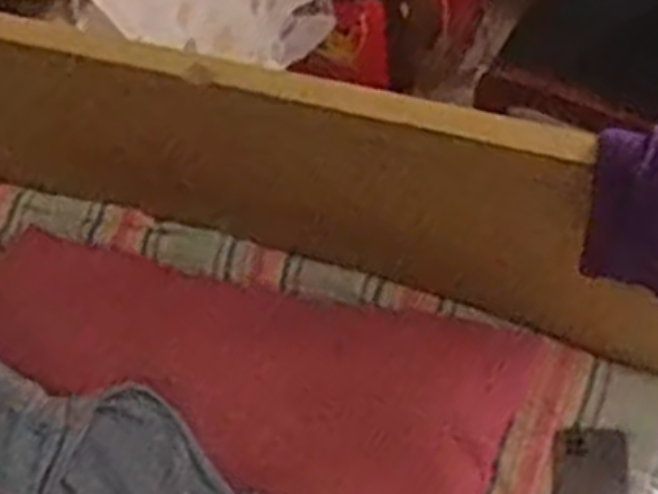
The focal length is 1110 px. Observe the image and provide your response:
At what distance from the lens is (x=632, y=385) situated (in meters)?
1.203

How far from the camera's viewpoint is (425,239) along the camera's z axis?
1181 millimetres

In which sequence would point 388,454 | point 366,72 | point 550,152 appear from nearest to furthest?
point 550,152
point 388,454
point 366,72

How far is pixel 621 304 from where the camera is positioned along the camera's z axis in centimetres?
111.9

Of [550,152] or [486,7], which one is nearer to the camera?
[550,152]

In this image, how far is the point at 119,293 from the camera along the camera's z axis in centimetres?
121.6

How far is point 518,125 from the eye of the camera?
3.264 ft

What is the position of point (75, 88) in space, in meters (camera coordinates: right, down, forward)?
(-0.293, -0.184, 1.311)

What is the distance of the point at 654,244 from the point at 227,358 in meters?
0.456

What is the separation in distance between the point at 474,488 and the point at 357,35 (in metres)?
1.082

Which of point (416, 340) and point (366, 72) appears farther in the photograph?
point (366, 72)

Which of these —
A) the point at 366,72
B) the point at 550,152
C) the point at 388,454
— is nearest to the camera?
the point at 550,152

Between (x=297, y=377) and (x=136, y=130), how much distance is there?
37.5cm

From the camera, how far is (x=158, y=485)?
44.26 inches

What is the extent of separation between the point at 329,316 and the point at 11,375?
341 millimetres

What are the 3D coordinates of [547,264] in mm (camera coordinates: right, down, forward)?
(224, 18, 1117)

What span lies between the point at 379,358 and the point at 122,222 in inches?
15.34

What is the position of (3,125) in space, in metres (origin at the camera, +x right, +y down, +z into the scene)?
(-0.388, -0.145, 1.360)

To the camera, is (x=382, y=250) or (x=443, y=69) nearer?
(x=382, y=250)

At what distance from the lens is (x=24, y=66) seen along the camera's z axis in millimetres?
1300

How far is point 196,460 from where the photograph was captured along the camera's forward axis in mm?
1133

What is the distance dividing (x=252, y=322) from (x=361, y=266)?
0.155m

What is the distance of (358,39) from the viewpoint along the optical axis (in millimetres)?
2016
